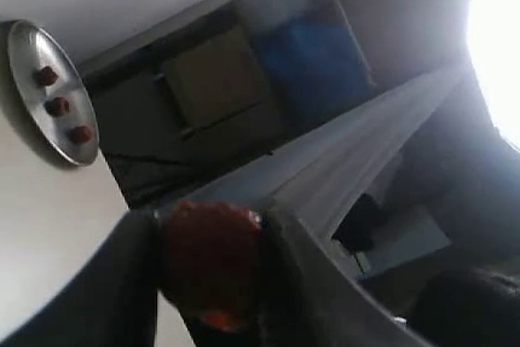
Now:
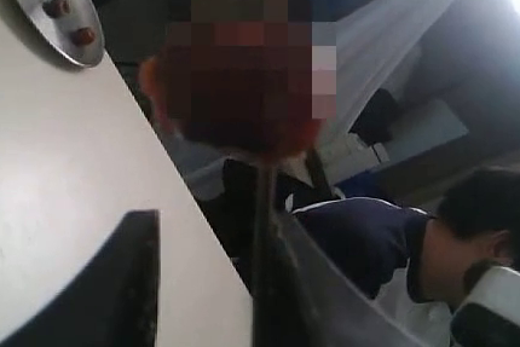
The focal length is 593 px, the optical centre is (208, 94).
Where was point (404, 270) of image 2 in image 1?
out of view
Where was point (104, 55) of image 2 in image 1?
[98, 153]
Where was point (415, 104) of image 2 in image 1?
[398, 210]
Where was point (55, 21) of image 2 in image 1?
[55, 119]
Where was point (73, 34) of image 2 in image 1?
[71, 132]
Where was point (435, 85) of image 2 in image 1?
[418, 192]
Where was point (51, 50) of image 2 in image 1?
[49, 148]
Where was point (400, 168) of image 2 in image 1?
[383, 276]
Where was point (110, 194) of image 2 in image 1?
hidden
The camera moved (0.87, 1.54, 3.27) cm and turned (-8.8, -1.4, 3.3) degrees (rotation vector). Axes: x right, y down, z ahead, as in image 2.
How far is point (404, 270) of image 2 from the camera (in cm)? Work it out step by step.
In image 1: out of view, so can't triangulate
Depth by eye ≈ 90.2 cm
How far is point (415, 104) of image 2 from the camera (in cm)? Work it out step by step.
In image 1: (398, 210)
Lens distortion: small
Corrected for the turn = (398, 210) rotated by (8.8, 1.4, -3.3) degrees = (415, 107)
Disparity in y = 107 - 104 = 3 px, too small to triangulate
Depth by eye ≈ 347.0 cm
